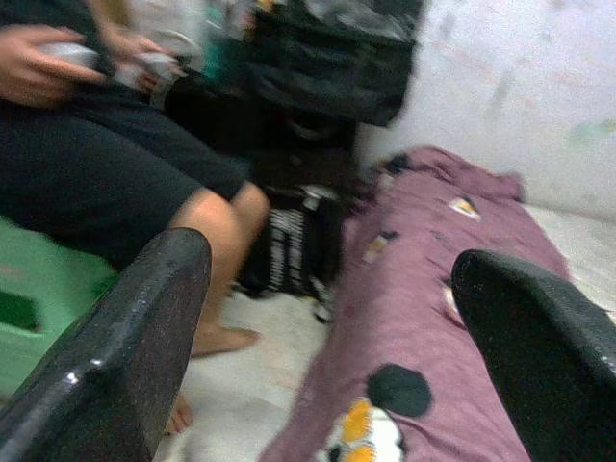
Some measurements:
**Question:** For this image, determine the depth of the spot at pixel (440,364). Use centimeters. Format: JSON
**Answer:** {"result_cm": 57.2}

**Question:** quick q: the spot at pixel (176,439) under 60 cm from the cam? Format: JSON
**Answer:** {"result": false}

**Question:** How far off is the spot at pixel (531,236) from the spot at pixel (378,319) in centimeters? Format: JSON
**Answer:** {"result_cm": 56.9}

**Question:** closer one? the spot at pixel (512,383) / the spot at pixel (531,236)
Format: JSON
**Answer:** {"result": "spot at pixel (512,383)"}

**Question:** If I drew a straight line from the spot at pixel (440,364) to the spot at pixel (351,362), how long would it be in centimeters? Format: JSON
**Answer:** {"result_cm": 14.8}

